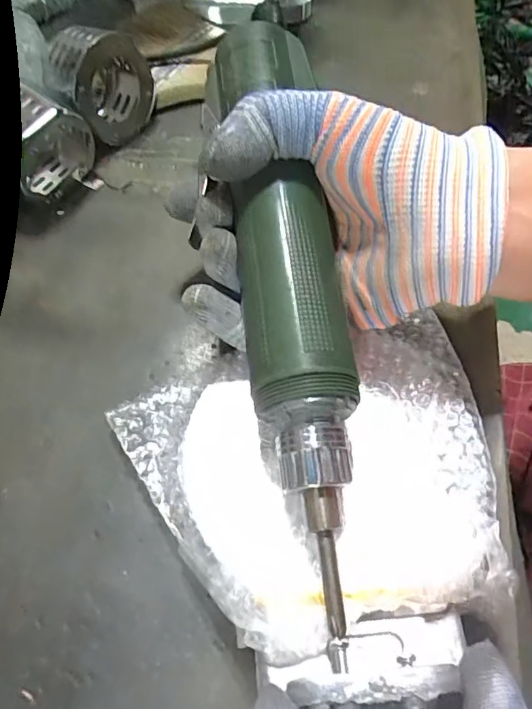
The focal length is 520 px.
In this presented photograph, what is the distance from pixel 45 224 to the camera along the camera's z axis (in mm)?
298

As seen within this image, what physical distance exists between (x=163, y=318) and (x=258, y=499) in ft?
0.36

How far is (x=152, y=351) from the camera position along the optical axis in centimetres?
25.6

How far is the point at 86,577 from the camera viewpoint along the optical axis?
0.682 ft

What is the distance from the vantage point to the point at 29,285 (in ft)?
0.92

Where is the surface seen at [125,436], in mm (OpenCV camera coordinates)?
(-59, 35, 222)

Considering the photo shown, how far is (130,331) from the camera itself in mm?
263

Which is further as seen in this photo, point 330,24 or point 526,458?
point 330,24

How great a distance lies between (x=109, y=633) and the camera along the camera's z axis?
7.83 inches

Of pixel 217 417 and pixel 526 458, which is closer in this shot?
pixel 217 417

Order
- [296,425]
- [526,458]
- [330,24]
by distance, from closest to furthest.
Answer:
[296,425]
[526,458]
[330,24]

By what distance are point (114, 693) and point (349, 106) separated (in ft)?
0.76

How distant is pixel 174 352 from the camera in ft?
0.83

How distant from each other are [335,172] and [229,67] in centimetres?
8.5

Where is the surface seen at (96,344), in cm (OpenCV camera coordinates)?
(-8.4, -0.5, 26.0)

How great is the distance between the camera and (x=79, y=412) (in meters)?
0.24

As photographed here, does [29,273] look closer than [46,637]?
No

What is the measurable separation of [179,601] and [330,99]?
199 mm

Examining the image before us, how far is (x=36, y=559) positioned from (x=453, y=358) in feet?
0.65

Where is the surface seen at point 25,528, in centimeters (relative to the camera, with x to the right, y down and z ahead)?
(-10.0, 7.2, 21.8)

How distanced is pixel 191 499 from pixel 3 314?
0.15 meters

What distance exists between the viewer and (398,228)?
0.626ft

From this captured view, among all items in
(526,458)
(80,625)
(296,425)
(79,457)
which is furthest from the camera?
(526,458)
